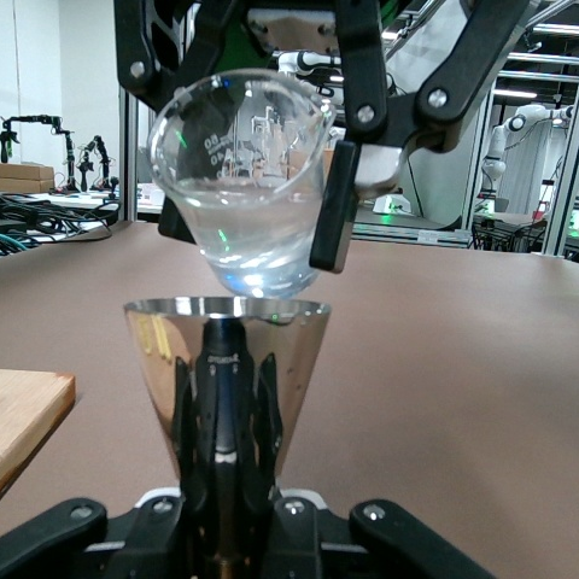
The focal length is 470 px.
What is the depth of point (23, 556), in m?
0.097
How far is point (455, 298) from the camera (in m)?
0.694
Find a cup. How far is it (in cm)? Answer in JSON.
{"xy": [240, 139], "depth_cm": 15.0}
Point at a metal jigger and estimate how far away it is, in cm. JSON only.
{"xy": [227, 362], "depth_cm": 9.8}
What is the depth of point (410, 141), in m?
0.160
